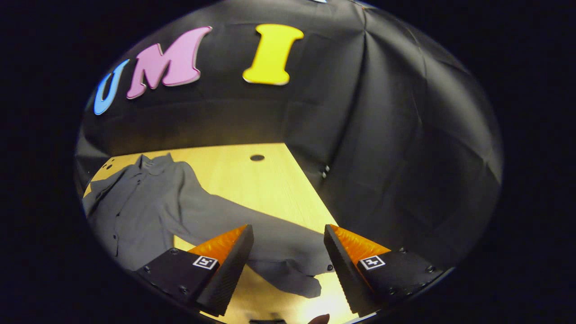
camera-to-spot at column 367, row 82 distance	39.3 cm.
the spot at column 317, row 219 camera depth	28.6 cm.
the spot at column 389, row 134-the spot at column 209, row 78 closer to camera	The spot at column 209, row 78.
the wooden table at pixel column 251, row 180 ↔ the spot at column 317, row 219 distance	20.5 cm.
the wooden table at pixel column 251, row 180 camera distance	37.7 cm.
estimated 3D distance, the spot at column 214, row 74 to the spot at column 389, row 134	63.9 cm.
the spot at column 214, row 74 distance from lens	33.6 cm.
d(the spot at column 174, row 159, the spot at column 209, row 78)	36.3 cm.
